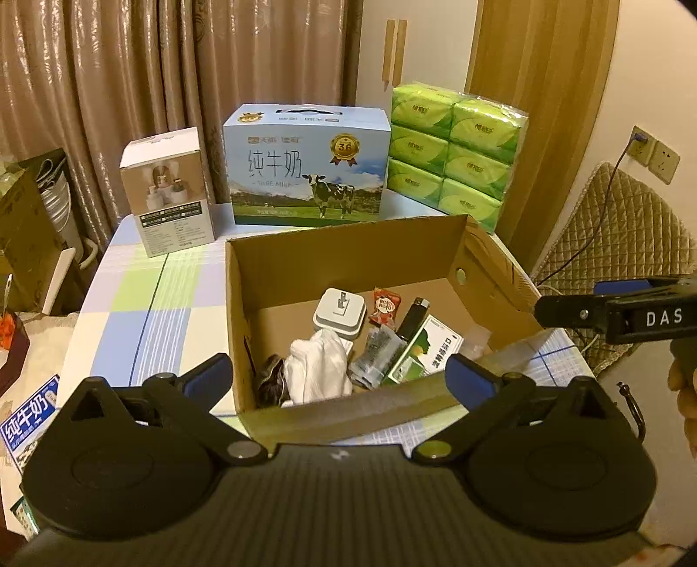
For my depth test, please say which of the white cloth near <320, 364> and the blue milk carton box near <307, 164> is the farther object. Tell me briefly.

Looks like the blue milk carton box.

Is the separation between the red snack packet near <386, 306> and the camera under 0.2 metres?

no

checking depth order, pixel <433, 132> or the white charger near <339, 311> nearer the camera? Tell me briefly.

Should be the white charger near <339, 311>.

How far off is the small white product box near <168, 192> from whoever took this picture? Tell me briefly.

Around 0.45 metres.

Checking: how far is the green-and-white medicine box near <425, 349> from my camera right now? Tell me briefly.

Its depth is about 0.38 metres.

